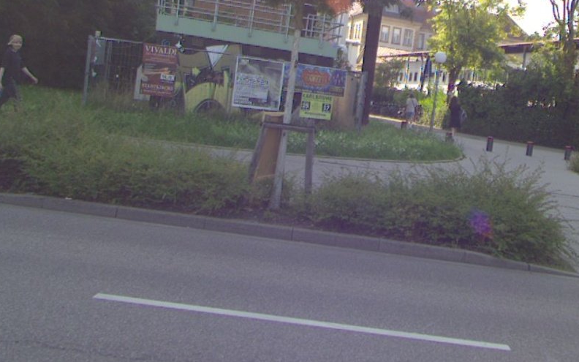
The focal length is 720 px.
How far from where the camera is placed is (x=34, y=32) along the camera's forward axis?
81.8 feet

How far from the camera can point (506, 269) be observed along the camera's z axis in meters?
8.12

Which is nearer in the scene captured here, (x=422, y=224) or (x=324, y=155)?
(x=422, y=224)

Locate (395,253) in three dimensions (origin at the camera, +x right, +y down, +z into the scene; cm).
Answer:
(122, 79, 823)

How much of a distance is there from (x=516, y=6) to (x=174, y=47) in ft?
112

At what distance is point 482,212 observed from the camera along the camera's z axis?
8.64 m

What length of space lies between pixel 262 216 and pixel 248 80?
957 cm

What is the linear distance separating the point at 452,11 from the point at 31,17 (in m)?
27.6

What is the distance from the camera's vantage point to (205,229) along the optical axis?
332 inches

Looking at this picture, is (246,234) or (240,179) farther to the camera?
(240,179)

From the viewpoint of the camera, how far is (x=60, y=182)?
8.72 metres

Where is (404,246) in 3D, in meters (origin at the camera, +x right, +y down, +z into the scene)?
(1.34, 0.72, 8.26)

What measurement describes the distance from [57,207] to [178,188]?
4.37 ft

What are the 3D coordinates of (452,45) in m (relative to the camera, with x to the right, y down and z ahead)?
(11.07, -8.80, 47.49)

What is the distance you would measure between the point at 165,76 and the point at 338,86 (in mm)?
4349

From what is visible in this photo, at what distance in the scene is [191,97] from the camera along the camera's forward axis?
62.9ft

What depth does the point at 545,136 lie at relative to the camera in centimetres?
3986

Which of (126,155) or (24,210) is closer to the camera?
(24,210)

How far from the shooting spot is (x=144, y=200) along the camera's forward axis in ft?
30.1

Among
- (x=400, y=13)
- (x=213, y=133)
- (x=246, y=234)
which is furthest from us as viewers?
(x=213, y=133)

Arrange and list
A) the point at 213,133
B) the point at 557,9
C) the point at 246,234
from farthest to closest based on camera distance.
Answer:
1. the point at 557,9
2. the point at 213,133
3. the point at 246,234

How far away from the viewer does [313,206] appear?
8.77 m

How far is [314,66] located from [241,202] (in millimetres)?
9945
